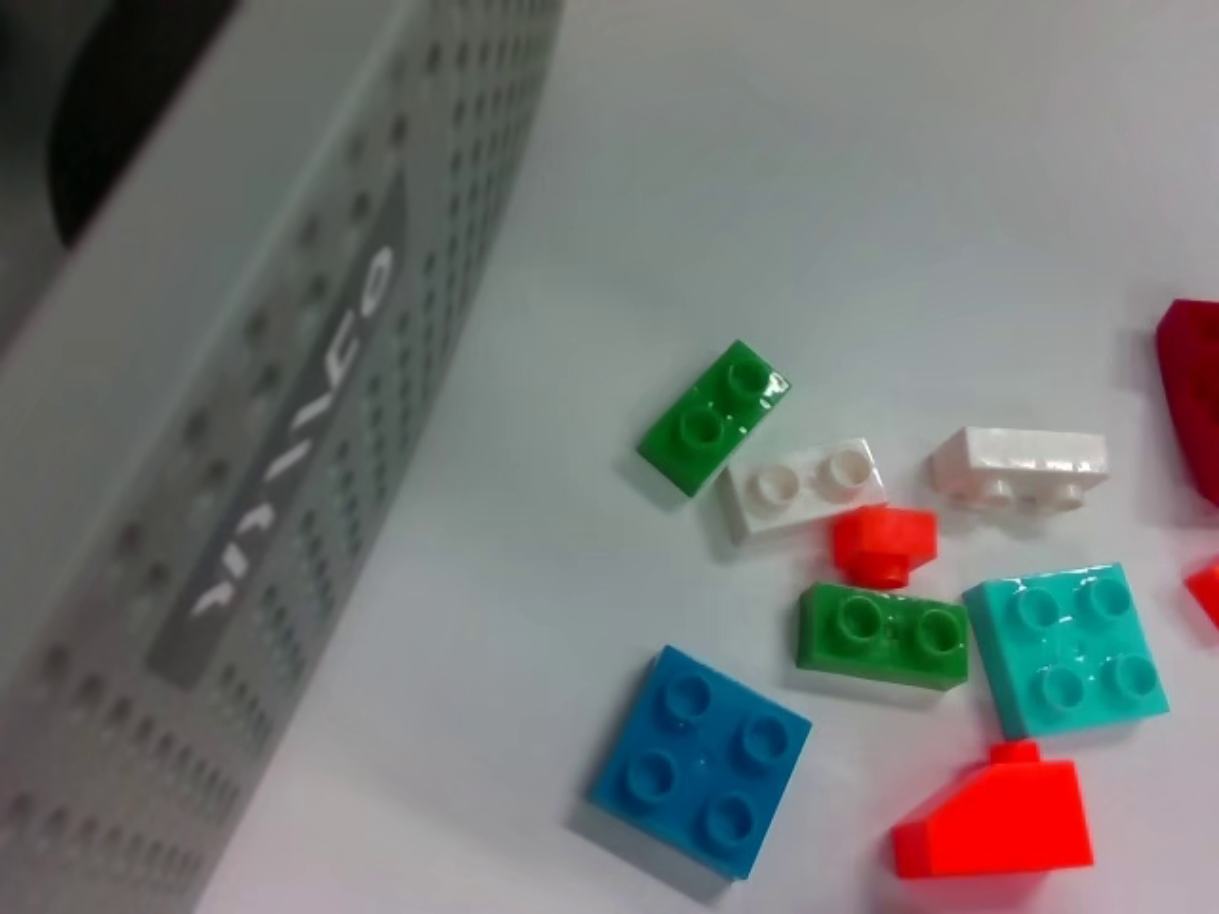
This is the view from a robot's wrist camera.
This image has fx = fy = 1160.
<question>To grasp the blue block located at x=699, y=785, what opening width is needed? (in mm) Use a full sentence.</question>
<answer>The span of the blue block located at x=699, y=785 from edge to edge is 31 millimeters.</answer>
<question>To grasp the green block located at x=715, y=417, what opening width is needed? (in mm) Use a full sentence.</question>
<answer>The span of the green block located at x=715, y=417 from edge to edge is 16 millimeters.</answer>
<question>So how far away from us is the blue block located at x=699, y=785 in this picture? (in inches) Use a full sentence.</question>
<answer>Relative to the camera, the blue block located at x=699, y=785 sits at a depth of 8.2 inches.</answer>
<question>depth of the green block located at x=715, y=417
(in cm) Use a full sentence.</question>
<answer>Measured from the camera, the green block located at x=715, y=417 is 23.3 centimeters away.</answer>
